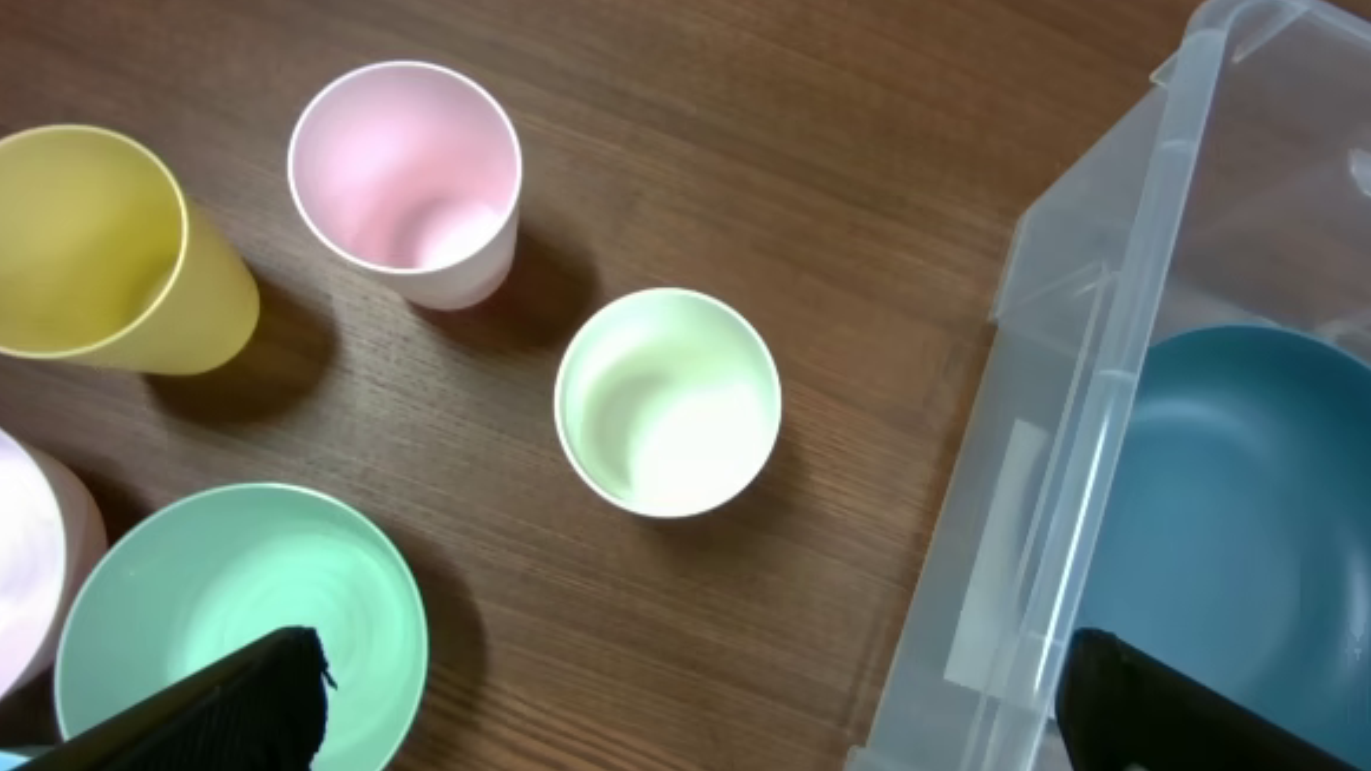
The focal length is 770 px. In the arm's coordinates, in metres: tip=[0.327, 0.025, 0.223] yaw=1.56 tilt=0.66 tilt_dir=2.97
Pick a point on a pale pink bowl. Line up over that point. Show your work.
Pale pink bowl: pixel (22, 524)
Where the gripper would land: (620, 579)
Error right in the picture ≈ -0.236 m
Error up in the picture ≈ 0.017 m
Picture right, in the arm's axes = (cos(yaw), sin(yaw)) = (cos(1.56), sin(1.56)) = (0.011, 1.000)
Picture up, in the arm's axes = (-sin(yaw), cos(yaw)) = (-1.000, 0.011)
Move = error right * picture right + error up * picture up = -0.236 * (0.011, 1.000) + 0.017 * (-1.000, 0.011) = (-0.020, -0.236) m
New position = tip + move = (0.327, 0.025) + (-0.020, -0.236) = (0.307, -0.211) m
Length of the move = sqrt((-0.020)^2 + (-0.236)^2) = 0.237 m
Already lined up (within 0.02 m)? 0.237 >= 0.02, so no
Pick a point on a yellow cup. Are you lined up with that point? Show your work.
Yellow cup: pixel (95, 277)
Where the gripper would land: (620, 579)
Error right in the picture ≈ -0.210 m
Error up in the picture ≈ 0.114 m
Picture right, in the arm's axes = (cos(yaw), sin(yaw)) = (cos(1.56), sin(1.56)) = (0.011, 1.000)
Picture up, in the arm's axes = (-sin(yaw), cos(yaw)) = (-1.000, 0.011)
Move = error right * picture right + error up * picture up = -0.210 * (0.011, 1.000) + 0.114 * (-1.000, 0.011) = (-0.116, -0.209) m
New position = tip + move = (0.327, 0.025) + (-0.116, -0.209) = (0.211, -0.184) m
Length of the move = sqrt((-0.116)^2 + (-0.209)^2) = 0.239 m
Lined up (within 0.02 m)? 0.239 >= 0.02, so no
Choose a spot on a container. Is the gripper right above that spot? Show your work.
Container: pixel (1249, 208)
Where the gripper would land: (620, 579)
Error right in the picture ≈ 0.259 m
Error up in the picture ≈ 0.158 m
Picture right, in the arm's axes = (cos(yaw), sin(yaw)) = (cos(1.56), sin(1.56)) = (0.011, 1.000)
Picture up, in the arm's axes = (-sin(yaw), cos(yaw)) = (-1.000, 0.011)
Move = error right * picture right + error up * picture up = 0.259 * (0.011, 1.000) + 0.158 * (-1.000, 0.011) = (-0.155, 0.261) m
New position = tip + move = (0.327, 0.025) + (-0.155, 0.261) = (0.172, 0.286) m
Length of the move = sqrt((-0.155)^2 + 0.261^2) = 0.304 m
Lined up (within 0.02 m)? 0.304 >= 0.02, so no
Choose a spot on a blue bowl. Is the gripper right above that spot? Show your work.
Blue bowl: pixel (1270, 569)
Where the gripper would land: (620, 579)
Error right in the picture ≈ 0.299 m
Error up in the picture ≈ 0.006 m
Picture right, in the arm's axes = (cos(yaw), sin(yaw)) = (cos(1.56), sin(1.56)) = (0.011, 1.000)
Picture up, in the arm's axes = (-sin(yaw), cos(yaw)) = (-1.000, 0.011)
Move = error right * picture right + error up * picture up = 0.299 * (0.011, 1.000) + 0.006 * (-1.000, 0.011) = (-0.003, 0.299) m
New position = tip + move = (0.327, 0.025) + (-0.003, 0.299) = (0.324, 0.324) m
Length of the move = sqrt((-0.003)^2 + 0.299^2) = 0.299 m
Lined up (within 0.02 m)? 0.299 >= 0.02, so no
